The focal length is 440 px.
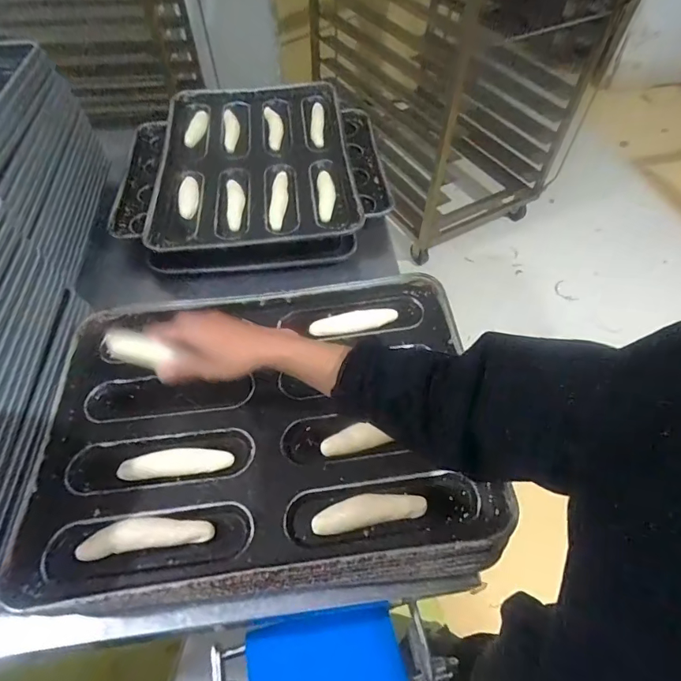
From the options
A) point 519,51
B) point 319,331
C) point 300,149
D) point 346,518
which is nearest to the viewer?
point 346,518

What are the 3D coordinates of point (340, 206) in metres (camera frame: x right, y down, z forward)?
(0.001, -0.261, 0.851)

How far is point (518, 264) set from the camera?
2176mm

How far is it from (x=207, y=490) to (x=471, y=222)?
6.340 ft

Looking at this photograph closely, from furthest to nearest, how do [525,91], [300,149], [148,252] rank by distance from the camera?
1. [525,91]
2. [300,149]
3. [148,252]

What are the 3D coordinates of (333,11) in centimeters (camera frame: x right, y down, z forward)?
(-3.6, -173.8, 227.5)

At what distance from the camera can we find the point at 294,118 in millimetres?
1050

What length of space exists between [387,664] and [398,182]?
6.257ft

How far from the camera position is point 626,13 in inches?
61.38

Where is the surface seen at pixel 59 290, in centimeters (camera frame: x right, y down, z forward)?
(-39.5, -7.1, 63.5)

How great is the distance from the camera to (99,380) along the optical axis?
622mm

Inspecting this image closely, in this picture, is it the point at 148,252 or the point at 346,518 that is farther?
the point at 148,252

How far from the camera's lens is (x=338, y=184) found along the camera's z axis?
3.002 ft

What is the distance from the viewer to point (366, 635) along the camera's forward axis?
660 mm

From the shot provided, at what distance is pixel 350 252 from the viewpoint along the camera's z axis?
0.813 metres

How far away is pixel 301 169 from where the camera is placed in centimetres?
95.0

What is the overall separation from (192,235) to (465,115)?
77.47 inches

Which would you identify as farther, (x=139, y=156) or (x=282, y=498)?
(x=139, y=156)

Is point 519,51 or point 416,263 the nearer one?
point 519,51

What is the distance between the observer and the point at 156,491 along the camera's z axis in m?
0.522

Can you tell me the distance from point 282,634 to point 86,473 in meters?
0.354

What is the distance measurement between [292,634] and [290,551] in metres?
0.257

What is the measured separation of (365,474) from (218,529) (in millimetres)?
171
